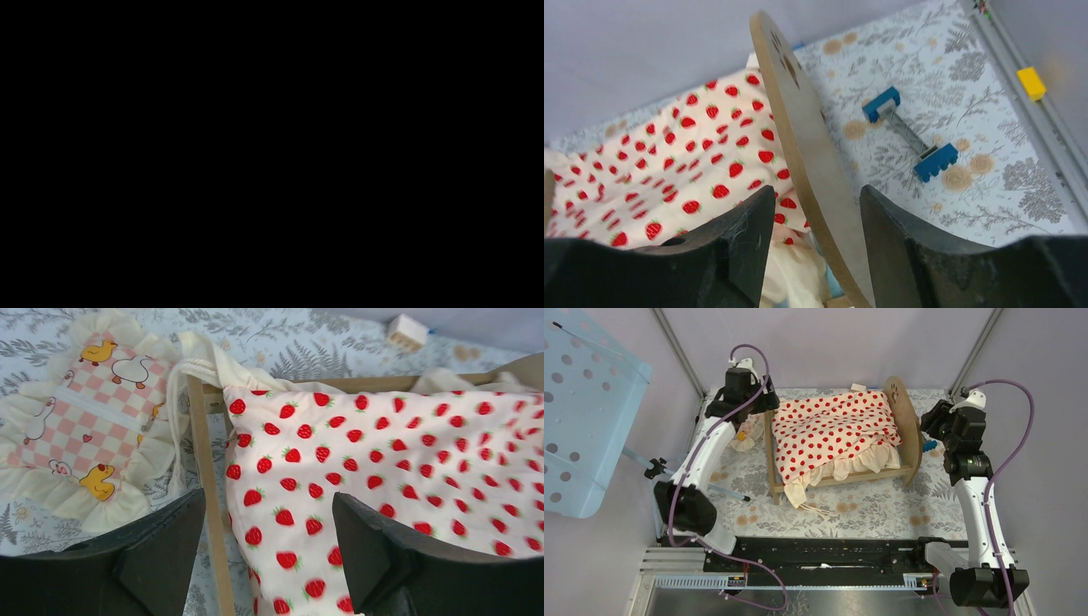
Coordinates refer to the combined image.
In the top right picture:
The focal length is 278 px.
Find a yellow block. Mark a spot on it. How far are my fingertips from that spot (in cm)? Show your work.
Where the fingertips would meet: pixel (817, 191), depth ≈ 14.9 cm
Yellow block: pixel (1031, 83), depth ≈ 44.4 cm
Forward = object depth − fingertip depth = 44.4 − 14.9 = 29.5 cm
Right of the fingertips ≈ 34.5 cm
Down from the fingertips ≈ -13.8 cm
Straight-line distance = √(forward² + right² + down²) = √(29.5² + 34.5² + (-13.8)²) = 47.4 cm
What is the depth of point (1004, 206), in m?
0.376
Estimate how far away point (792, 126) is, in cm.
22.0
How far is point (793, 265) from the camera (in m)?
0.279
